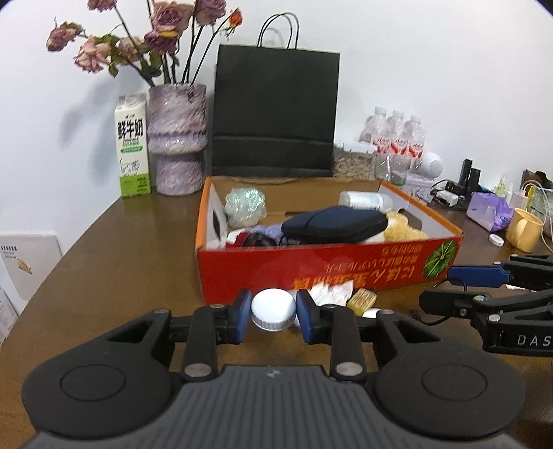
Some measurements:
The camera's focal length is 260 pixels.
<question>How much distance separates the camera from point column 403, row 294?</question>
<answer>28.0 cm</answer>
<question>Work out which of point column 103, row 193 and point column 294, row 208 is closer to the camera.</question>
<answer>Point column 294, row 208</answer>
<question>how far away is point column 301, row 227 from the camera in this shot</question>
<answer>29.5 cm</answer>
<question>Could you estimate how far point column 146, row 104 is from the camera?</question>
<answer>47.7 cm</answer>
